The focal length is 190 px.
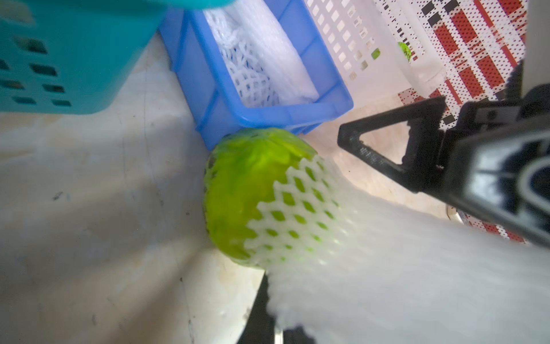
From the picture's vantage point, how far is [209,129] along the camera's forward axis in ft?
0.427

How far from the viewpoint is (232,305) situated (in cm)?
12.0

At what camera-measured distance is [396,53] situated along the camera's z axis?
0.163m

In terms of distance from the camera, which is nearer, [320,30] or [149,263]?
[149,263]

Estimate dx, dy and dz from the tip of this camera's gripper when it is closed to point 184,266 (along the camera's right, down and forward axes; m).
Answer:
(-0.054, 0.002, 0.017)

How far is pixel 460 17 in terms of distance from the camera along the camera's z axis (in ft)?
1.492

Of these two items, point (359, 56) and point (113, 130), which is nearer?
point (113, 130)

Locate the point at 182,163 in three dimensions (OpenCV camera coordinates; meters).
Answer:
(-0.064, -0.004, 0.129)

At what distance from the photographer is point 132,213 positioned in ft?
0.346

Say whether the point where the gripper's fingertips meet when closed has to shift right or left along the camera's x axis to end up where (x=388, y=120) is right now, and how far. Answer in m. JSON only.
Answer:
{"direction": "right", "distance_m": 0.078}

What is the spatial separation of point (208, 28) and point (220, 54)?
0.015 m

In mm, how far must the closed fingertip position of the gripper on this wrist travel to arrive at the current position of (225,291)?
46

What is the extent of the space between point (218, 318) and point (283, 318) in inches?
2.90

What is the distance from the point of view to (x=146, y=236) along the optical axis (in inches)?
4.17

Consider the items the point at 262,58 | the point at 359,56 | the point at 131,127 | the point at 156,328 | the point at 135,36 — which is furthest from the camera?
the point at 359,56

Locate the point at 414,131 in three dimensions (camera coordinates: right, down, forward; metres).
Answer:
(0.102, -0.027, 0.144)

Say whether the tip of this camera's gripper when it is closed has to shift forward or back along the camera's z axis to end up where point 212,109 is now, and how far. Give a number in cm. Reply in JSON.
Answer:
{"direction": "forward", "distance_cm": 2.4}

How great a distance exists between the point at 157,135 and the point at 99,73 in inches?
2.05

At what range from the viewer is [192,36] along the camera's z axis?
11.6 cm

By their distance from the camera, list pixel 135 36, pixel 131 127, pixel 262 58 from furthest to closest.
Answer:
pixel 262 58 > pixel 131 127 > pixel 135 36

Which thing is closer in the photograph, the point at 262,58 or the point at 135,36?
the point at 135,36

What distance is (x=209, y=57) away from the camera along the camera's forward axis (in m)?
0.102

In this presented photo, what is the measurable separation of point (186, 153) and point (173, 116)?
0.026 meters

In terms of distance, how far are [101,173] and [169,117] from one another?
5.1 cm

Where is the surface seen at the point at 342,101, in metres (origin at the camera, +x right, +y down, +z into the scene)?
(0.061, -0.061, 0.185)

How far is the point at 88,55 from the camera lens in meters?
0.066

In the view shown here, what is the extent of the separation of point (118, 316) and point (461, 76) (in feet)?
2.358
